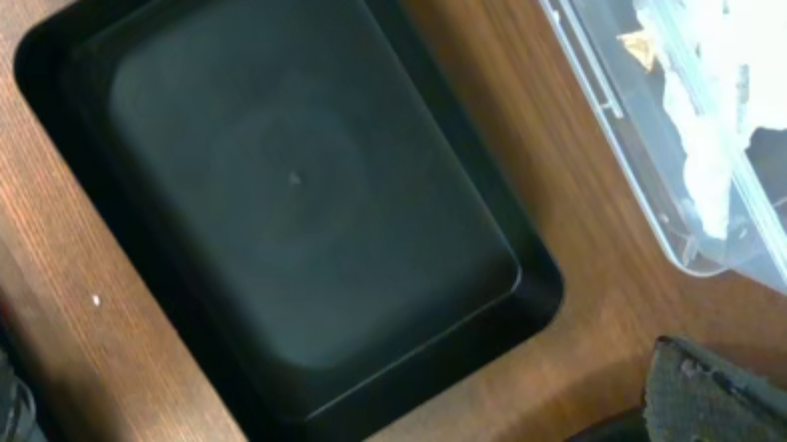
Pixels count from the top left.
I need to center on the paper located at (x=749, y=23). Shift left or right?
right
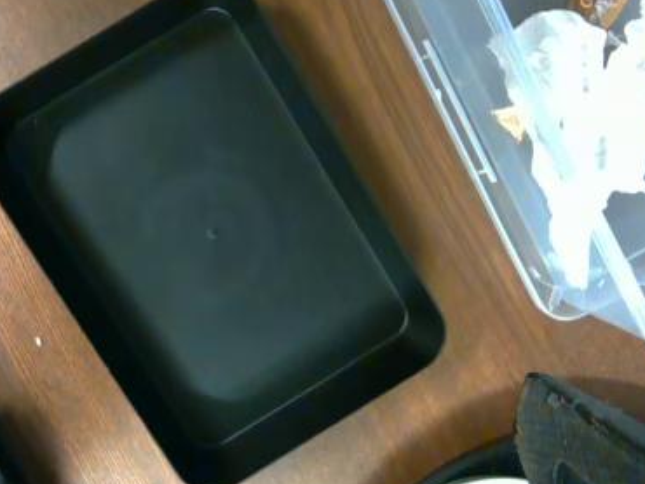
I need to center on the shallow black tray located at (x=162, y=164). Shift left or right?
left
